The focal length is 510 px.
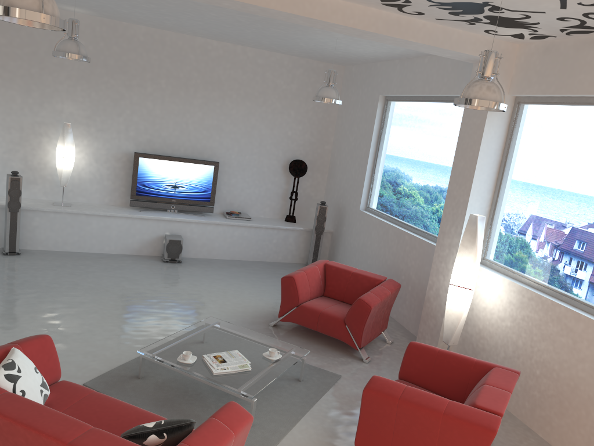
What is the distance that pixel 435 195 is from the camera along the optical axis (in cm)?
655

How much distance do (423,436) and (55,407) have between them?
2449 millimetres

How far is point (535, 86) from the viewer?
4.97m

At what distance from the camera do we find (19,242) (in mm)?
7325

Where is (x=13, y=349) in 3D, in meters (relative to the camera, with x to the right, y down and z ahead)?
(-1.83, 0.81, 3.31)

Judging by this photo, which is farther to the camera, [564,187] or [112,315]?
[112,315]

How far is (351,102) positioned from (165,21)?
3303mm

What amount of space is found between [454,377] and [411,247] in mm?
2680

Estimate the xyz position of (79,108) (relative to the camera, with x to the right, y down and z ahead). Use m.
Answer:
(-3.36, -1.76, 7.93)

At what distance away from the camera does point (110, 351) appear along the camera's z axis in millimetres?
4956

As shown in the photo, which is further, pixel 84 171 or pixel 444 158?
pixel 84 171

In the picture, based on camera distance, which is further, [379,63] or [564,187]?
[379,63]

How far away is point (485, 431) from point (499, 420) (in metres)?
0.13

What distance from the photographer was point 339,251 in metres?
8.79

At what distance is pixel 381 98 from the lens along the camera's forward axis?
7897 millimetres

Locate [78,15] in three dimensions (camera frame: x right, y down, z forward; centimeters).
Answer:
(-324, -307, 764)

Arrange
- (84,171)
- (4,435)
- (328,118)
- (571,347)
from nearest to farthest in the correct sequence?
1. (4,435)
2. (571,347)
3. (84,171)
4. (328,118)

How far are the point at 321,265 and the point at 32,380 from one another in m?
3.82

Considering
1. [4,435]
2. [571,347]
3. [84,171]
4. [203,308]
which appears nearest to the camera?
[4,435]

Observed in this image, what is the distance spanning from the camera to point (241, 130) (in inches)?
347

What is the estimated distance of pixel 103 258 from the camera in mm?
7721

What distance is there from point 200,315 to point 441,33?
4045 mm

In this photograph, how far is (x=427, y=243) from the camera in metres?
6.43
